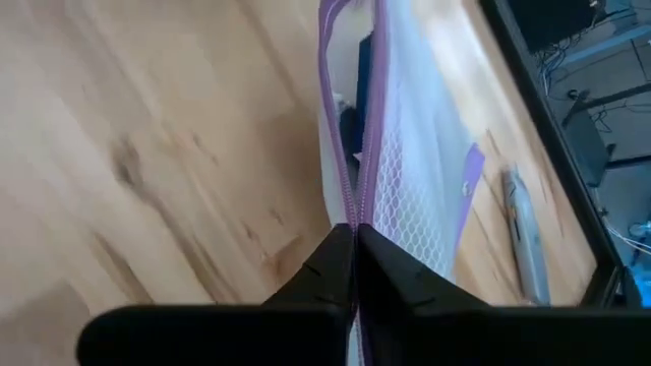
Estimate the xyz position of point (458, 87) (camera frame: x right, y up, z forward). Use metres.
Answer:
(0.149, 0.106, 0.363)

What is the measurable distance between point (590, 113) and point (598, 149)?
0.286 m

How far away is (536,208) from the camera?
1.334 feet

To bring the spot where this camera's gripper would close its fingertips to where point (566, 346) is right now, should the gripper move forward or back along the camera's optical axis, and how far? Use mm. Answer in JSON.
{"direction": "back", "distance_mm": 74}

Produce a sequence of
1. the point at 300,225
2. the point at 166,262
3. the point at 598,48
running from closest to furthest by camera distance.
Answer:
1. the point at 166,262
2. the point at 300,225
3. the point at 598,48

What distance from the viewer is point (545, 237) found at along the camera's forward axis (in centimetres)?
40.6

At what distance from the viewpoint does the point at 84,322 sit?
16.7 centimetres

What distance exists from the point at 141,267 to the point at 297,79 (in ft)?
0.553

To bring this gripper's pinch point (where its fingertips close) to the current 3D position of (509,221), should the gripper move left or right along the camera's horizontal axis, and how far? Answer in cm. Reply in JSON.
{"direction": "right", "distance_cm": 20.0}

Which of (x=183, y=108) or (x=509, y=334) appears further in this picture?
(x=183, y=108)

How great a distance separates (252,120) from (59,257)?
0.443ft

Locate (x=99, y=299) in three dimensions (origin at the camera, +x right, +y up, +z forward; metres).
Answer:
(-0.118, -0.061, 0.171)

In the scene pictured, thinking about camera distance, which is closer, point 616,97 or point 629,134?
point 616,97

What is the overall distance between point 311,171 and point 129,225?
124 millimetres

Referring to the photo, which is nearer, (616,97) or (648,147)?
(616,97)

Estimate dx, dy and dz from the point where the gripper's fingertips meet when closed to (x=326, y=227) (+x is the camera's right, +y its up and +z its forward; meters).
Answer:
(-0.008, -0.014, 0.139)

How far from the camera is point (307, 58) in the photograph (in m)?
0.264

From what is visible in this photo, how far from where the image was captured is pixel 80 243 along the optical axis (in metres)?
0.171

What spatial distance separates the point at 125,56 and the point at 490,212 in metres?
0.357

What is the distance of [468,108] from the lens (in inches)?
14.45

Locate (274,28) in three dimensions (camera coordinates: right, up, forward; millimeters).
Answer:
(-38, 119, 252)

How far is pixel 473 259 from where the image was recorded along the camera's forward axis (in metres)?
0.329

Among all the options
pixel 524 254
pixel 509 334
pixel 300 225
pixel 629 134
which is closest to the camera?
pixel 509 334

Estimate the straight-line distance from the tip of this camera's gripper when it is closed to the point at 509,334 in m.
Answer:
0.075

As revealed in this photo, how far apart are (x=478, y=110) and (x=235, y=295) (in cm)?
32.8

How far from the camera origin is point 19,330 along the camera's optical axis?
0.154 m

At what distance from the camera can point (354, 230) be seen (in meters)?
0.098
